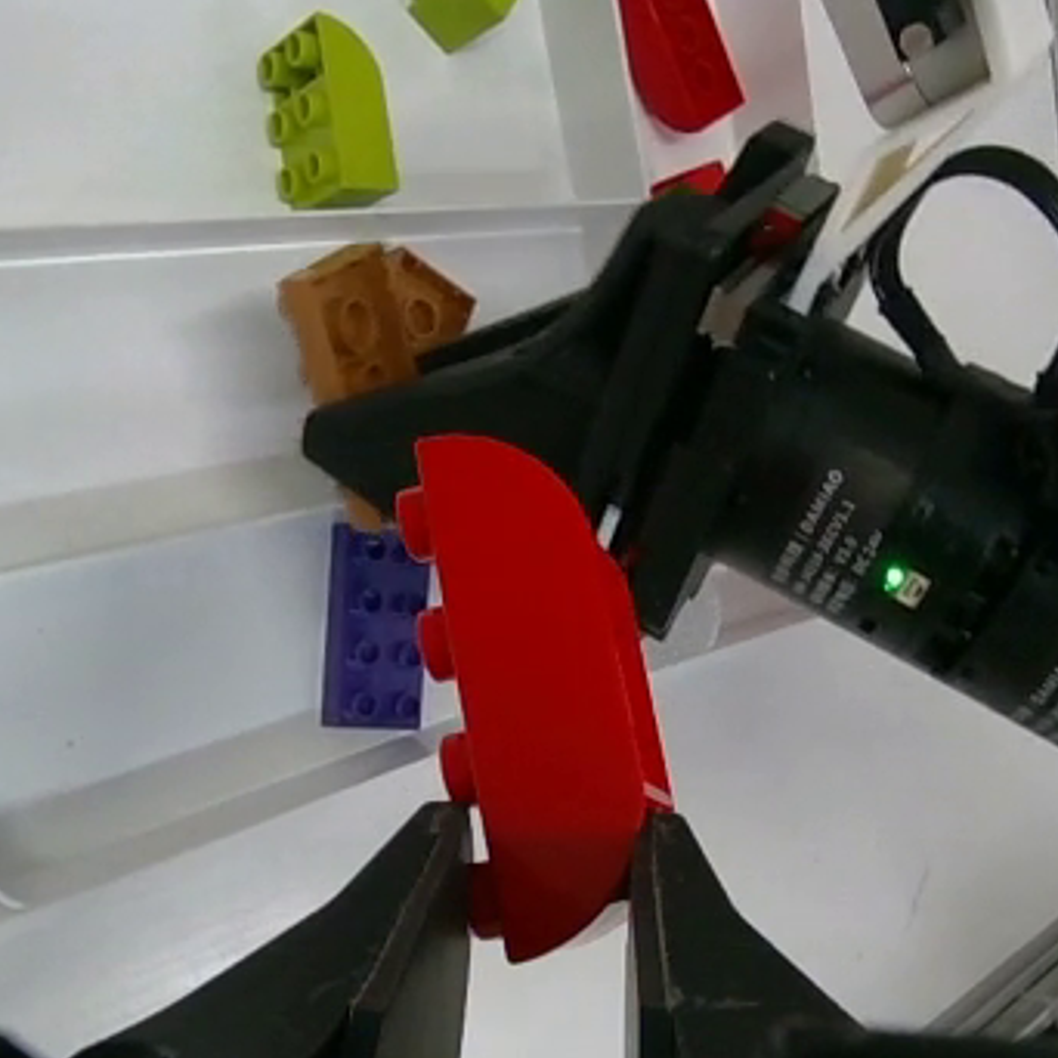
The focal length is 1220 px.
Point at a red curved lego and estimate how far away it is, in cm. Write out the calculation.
Pixel: (561, 768)
Endpoints: (463, 702), (642, 667)
Size in the image = √((642 - 463)² + (702 - 667)²) = 182 px
Real size ≈ 2.2 cm
Distance = focal length × real size / size in the image = 1220 × 2.2 / 182 = 14.7 cm
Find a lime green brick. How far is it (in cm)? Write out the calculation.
Pixel: (320, 78)
Endpoints: (310, 18), (341, 204)
Size in the image = √((341 - 310)² + (204 - 18)²) = 189 px
Real size ≈ 5.1 cm
Distance = focal length × real size / size in the image = 1220 × 5.1 / 189 = 32.9 cm
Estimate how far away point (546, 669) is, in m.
0.141
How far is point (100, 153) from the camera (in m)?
0.327
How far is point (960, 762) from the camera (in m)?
0.631
